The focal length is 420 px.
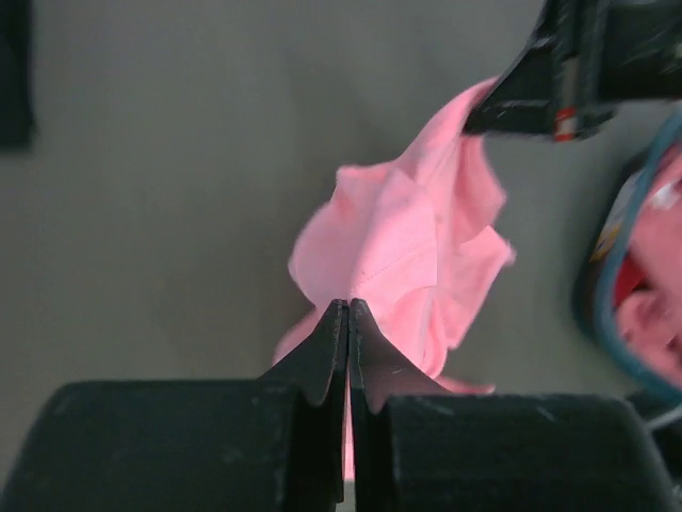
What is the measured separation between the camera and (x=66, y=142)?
0.455 meters

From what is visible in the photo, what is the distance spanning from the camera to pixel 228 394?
34 mm

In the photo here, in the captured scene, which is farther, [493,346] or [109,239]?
[493,346]

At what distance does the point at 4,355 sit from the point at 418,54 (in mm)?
607

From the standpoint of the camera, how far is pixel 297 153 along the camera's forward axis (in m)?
0.514

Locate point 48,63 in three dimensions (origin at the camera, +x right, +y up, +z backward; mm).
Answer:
(-339, 220, -468)

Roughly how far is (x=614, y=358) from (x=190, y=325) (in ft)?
1.573

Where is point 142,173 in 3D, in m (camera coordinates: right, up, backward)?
(-0.231, 0.094, -0.467)

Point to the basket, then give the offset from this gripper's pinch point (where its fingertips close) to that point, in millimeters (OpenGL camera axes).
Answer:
(629, 321), offset (344, -60, -353)

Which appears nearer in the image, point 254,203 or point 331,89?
point 254,203

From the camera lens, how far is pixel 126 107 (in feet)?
1.567

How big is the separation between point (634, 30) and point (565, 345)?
409 millimetres

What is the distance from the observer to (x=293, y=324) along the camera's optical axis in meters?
0.472

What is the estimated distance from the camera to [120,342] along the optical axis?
0.428 m

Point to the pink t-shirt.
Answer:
[410,235]

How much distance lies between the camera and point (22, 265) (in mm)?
422

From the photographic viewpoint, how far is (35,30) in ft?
1.547

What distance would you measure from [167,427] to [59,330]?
0.479 metres

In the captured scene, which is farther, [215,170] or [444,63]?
[444,63]
